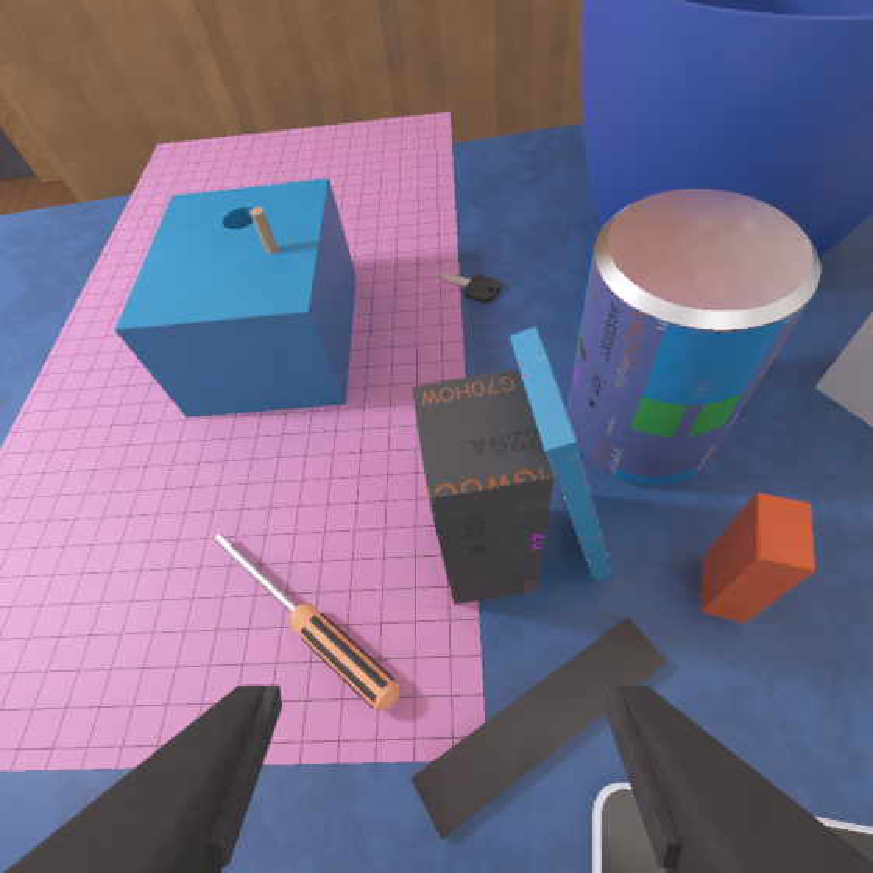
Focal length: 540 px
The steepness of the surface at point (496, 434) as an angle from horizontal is 0 deg.
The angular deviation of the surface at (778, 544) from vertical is 90 deg.
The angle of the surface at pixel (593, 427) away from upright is 0 deg.
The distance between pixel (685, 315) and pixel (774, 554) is 3.2 inches.
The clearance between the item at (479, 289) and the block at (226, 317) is 2.3 inches.
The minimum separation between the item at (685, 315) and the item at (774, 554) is 1.4 inches.
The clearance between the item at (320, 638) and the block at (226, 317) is 3.0 inches.
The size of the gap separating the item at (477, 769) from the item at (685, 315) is 2.5 inches.
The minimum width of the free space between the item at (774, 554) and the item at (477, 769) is 1.0 inches.
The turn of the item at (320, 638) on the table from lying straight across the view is 40 deg.
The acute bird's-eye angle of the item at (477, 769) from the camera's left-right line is 32 deg.
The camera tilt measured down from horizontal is 56 deg.
